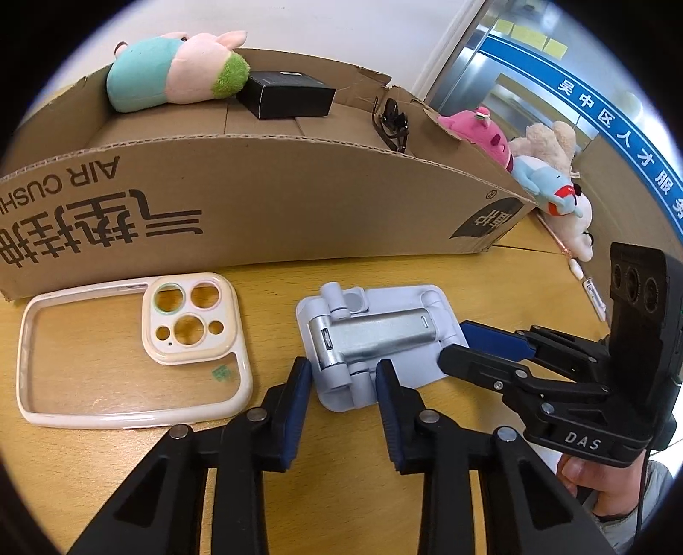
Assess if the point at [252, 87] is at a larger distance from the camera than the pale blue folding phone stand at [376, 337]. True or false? true
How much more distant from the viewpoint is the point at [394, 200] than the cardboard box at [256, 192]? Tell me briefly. Looks like 3.1 centimetres.
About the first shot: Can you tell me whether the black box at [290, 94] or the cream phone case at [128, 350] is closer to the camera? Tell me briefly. The cream phone case, I think.
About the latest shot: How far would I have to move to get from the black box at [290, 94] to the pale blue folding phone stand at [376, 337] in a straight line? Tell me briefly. 28.6 centimetres or so.
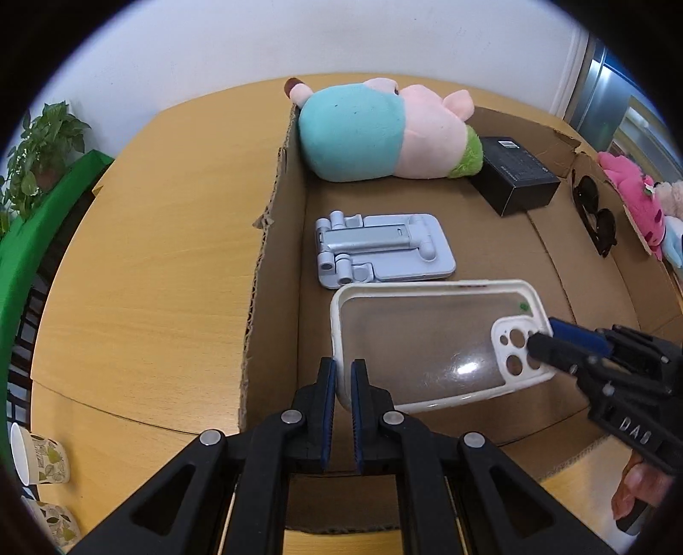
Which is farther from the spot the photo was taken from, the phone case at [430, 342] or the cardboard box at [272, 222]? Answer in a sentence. The phone case sits farther back.
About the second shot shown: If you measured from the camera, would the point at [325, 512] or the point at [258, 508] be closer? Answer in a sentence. The closer one is the point at [258, 508].
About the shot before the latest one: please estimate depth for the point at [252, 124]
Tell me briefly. Depth: 23.3 centimetres.
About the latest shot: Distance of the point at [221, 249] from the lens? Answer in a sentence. Its depth is about 22.8 centimetres.
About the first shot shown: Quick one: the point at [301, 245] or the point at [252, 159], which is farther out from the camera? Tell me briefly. the point at [301, 245]
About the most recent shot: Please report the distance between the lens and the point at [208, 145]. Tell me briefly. 33.4 centimetres.
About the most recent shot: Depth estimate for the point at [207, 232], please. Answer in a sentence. The camera is 23.9 centimetres from the point at [207, 232].
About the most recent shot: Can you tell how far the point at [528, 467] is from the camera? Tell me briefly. Maybe 12.7 centimetres.
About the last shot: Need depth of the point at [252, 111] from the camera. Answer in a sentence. It's about 39.2 centimetres away.
